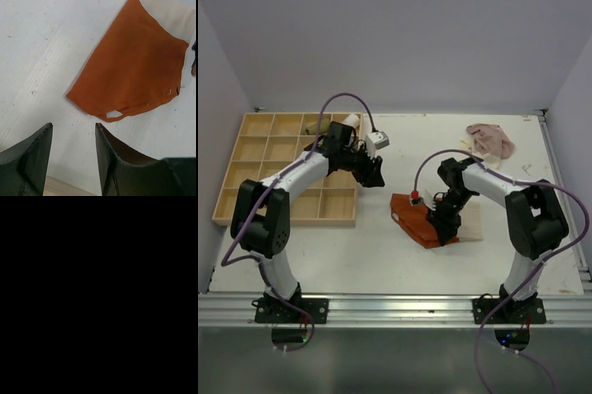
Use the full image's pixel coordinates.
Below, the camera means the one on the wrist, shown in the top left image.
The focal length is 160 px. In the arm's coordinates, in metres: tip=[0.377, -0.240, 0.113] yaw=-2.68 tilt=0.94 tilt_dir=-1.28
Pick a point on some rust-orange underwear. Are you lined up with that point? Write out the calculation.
Rust-orange underwear: at (133, 69)
Spot straight below the gripper: (62, 120)
Offset right in the image ~ 0.121 m
Offset up in the image ~ 0.086 m
Image right, in the arm's axes = (cos(yaw), sin(yaw)) = (cos(-2.68), sin(-2.68)) = (-0.895, -0.445)
Image up, in the arm's axes = (-sin(yaw), cos(yaw)) = (0.445, -0.895)
Move = offset right * image right + offset up * image up = 0.121 * (-0.895, -0.445) + 0.086 * (0.445, -0.895) = (-0.070, -0.131) m
New position = tip + move = (0.377, -0.240) + (-0.070, -0.131) = (0.307, -0.371) m
Length of the move = sqrt((-0.070)**2 + (-0.131)**2) = 0.149 m
Lined up (within 0.02 m)? 0.149 >= 0.02, so no
